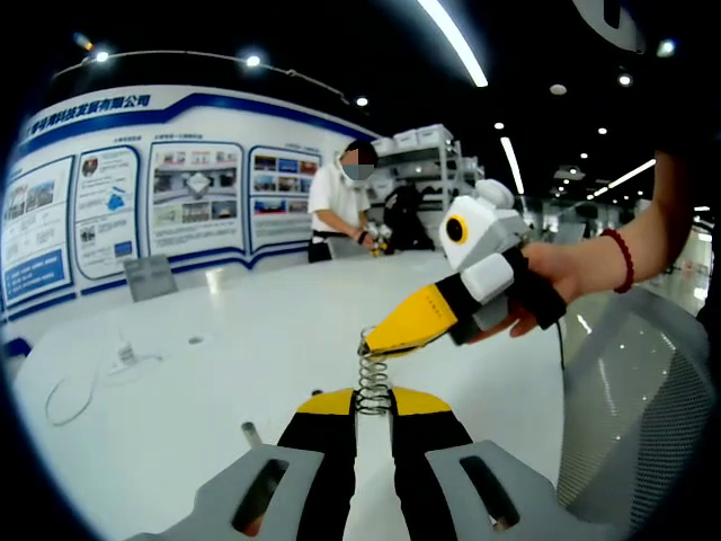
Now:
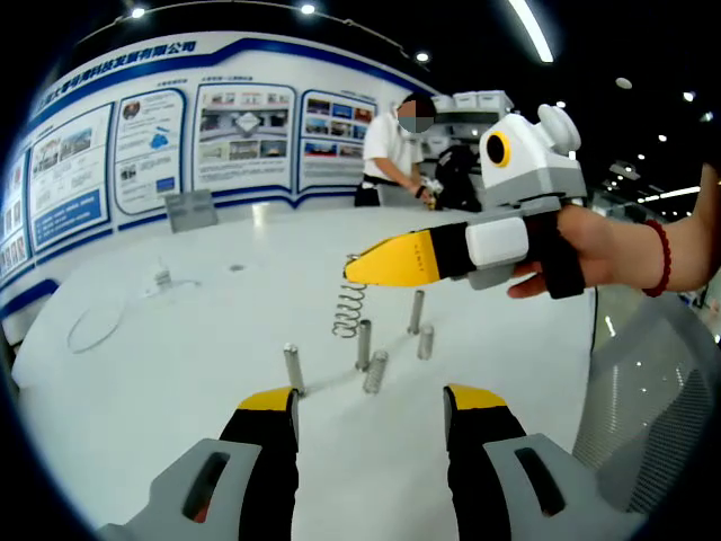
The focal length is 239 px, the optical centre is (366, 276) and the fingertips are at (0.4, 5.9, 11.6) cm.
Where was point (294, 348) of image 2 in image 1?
[250, 425]
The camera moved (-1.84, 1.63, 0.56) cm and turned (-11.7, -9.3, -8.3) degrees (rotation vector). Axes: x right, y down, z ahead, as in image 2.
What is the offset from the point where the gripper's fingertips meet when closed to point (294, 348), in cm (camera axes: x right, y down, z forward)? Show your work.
In image 1: (250, 425)
Lens distortion: too large to triangulate
Depth ≈ 17.7 cm
Right of the camera ≈ -5.7 cm
Down from the camera ≈ 5.7 cm
From the fingertips = (right, down, depth) - fingertips = (-5.7, 5.7, 17.7) - (0.4, 5.9, 11.6) = (-6.1, -0.2, 6.1) cm
Would the fingertips close on that exact spot? no
